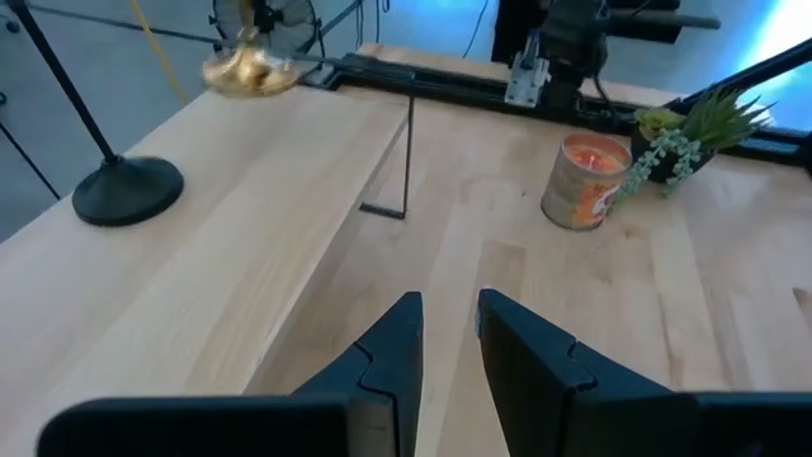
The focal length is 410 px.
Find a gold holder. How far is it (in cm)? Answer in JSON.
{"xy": [244, 74], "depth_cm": 30.1}
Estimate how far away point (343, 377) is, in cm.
6.2
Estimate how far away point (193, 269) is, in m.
0.248
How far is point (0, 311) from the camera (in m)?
0.225
